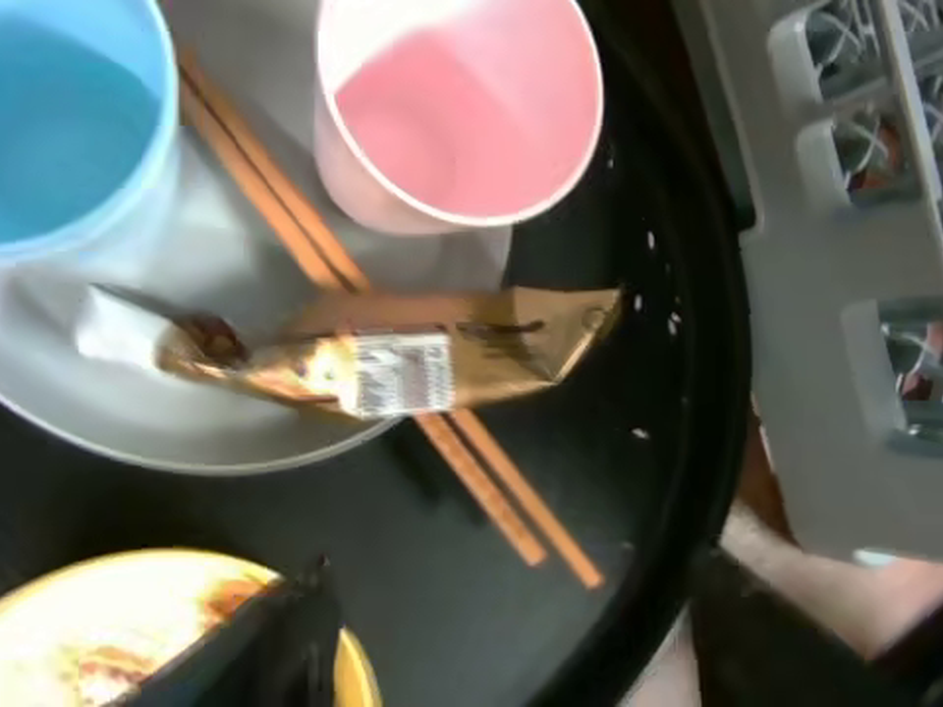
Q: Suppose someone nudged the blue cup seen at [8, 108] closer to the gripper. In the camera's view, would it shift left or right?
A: Right.
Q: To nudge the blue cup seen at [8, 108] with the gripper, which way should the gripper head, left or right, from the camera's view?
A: Left.
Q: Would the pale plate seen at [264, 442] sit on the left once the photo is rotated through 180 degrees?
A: No.
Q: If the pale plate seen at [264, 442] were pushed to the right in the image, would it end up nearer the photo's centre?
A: Yes.
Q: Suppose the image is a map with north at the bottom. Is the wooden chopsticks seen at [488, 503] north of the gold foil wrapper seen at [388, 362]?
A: Yes.
